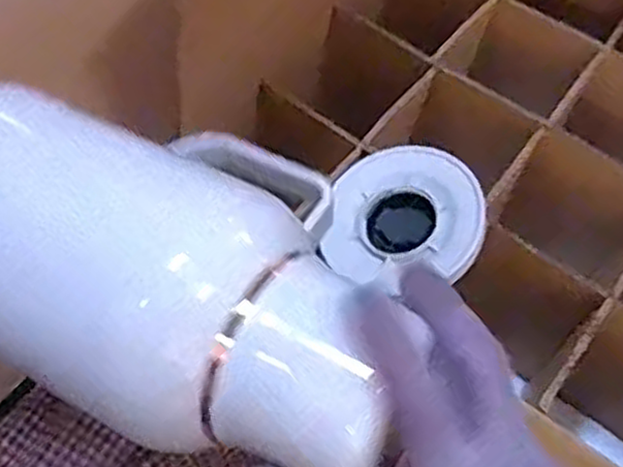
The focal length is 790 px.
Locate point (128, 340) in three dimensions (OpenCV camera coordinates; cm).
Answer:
(-7.6, 4.4, 31.9)

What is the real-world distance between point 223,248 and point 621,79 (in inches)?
21.83

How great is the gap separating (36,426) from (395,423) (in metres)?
0.265

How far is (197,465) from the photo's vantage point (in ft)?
1.533

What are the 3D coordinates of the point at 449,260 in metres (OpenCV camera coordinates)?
(0.099, 0.020, 0.587)

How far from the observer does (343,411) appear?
0.950 ft

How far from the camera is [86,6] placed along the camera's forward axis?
0.608 meters

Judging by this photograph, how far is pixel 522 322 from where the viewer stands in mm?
684

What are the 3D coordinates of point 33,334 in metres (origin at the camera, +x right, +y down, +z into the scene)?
(-0.121, 0.044, 0.332)

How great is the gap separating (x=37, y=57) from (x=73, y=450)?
12.51 inches

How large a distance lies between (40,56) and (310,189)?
0.323 m

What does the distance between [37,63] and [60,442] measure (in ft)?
1.017

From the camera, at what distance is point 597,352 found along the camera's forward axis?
743mm

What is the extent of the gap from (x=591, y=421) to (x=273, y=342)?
1.828 ft

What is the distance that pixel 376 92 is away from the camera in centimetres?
77.2

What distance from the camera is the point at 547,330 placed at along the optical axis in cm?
67.9

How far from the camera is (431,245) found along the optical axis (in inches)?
23.37

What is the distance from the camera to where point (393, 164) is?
627 mm
